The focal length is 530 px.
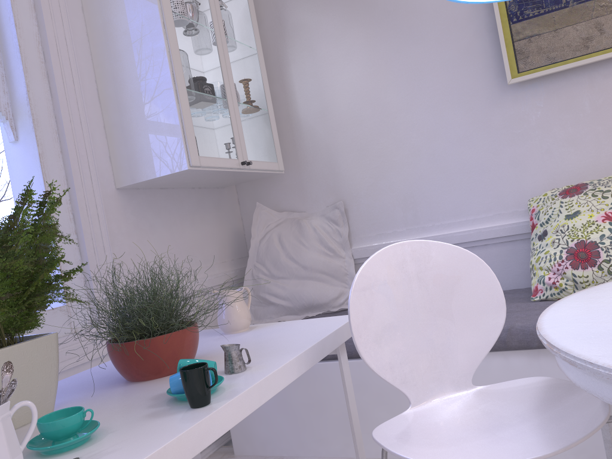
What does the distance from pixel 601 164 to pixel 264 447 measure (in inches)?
74.8

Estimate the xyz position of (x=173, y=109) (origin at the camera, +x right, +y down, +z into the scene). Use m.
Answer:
(-0.52, -0.47, 2.08)

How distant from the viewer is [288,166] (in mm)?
2939

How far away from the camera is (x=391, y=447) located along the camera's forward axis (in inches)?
42.4

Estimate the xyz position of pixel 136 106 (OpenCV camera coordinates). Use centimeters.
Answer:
(-69, -50, 216)

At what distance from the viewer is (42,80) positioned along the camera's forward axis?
2.03m

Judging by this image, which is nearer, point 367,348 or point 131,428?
point 131,428

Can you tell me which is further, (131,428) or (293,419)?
(293,419)

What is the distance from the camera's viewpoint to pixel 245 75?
8.52 ft

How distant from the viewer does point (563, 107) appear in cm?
235

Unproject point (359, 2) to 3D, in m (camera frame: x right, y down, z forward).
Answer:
(0.27, -1.16, 2.70)

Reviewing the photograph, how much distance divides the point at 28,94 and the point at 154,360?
4.09ft

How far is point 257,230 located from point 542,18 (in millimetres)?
1677

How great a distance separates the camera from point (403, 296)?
136cm

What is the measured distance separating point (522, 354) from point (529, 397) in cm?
59

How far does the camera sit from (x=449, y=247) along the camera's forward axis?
1.40 metres

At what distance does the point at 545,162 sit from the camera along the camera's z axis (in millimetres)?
2397

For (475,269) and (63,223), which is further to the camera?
(63,223)

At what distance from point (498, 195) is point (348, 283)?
0.86 m

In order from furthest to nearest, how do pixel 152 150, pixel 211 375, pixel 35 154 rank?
pixel 152 150, pixel 35 154, pixel 211 375

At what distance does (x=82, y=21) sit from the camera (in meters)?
2.23

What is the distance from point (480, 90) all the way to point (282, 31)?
111cm

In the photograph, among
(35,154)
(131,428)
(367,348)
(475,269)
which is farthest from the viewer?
(35,154)
